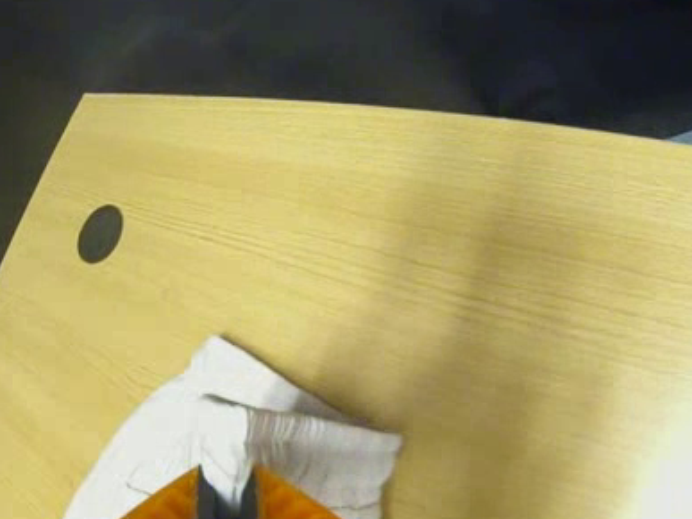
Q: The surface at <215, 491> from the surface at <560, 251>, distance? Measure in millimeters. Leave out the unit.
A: 226
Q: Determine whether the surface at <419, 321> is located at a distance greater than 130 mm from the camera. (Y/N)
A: Y
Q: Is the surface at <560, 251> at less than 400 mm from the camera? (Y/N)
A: Y
